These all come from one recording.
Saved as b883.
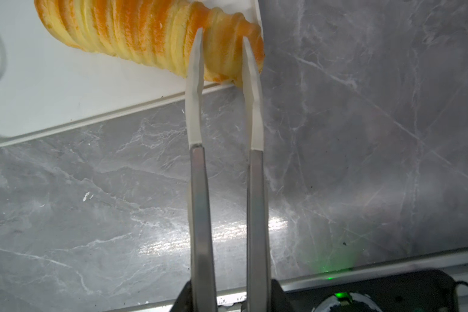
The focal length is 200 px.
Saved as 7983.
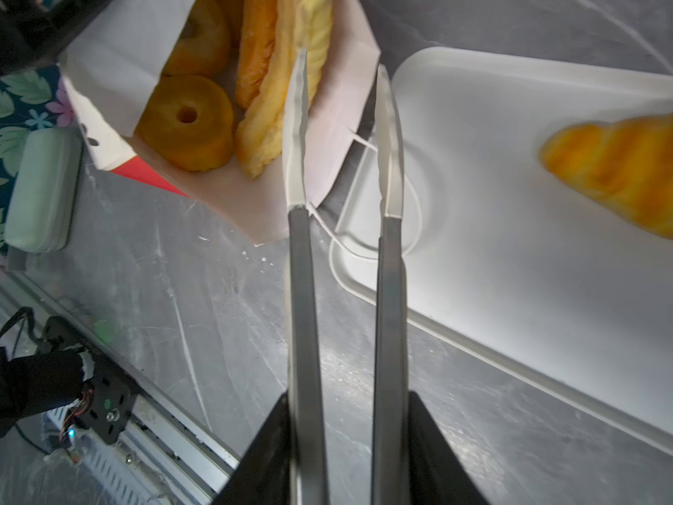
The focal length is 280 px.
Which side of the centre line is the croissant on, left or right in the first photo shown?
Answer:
left
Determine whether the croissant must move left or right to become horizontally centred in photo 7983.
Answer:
left
